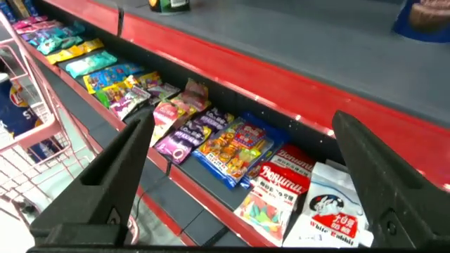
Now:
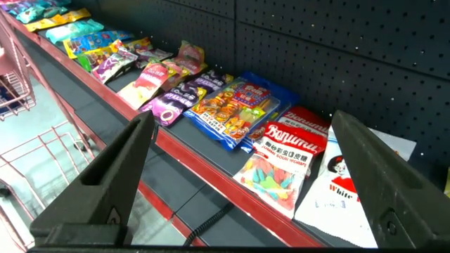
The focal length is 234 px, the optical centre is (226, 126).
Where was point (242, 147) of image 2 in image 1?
[241, 184]
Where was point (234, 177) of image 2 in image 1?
[235, 211]
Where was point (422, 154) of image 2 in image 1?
hidden
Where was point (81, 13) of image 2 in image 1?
[95, 43]
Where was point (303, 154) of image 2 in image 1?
[290, 194]
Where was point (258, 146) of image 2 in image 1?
[254, 184]
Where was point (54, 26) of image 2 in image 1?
[72, 58]
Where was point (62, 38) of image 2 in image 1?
[81, 72]
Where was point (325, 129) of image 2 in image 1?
[310, 167]
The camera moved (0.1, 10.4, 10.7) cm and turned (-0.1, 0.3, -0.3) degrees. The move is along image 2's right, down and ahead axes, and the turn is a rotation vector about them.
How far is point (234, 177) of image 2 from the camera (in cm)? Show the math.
In image 1: (235, 211)
Lens distortion: small
Corrected for the turn = (235, 211) rotated by (0.1, -0.3, 0.3) degrees = (233, 211)
Parallax in y = 211 − 177 = 34 px
Pixels from centre = 211 − 126 = 85 px
Depth = (focal length × move down − pixels from centre × move ahead) ÷ parallax = (234 × 10.4 − 85 × 10.7) ÷ 34 = (2433.6 − 909.5) ÷ 34 = 1524.1 ÷ 34 = 44.8 cm
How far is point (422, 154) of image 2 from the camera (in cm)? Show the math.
In image 1: hidden, so can't triangulate
Estimated depth ≈ 47.1 cm
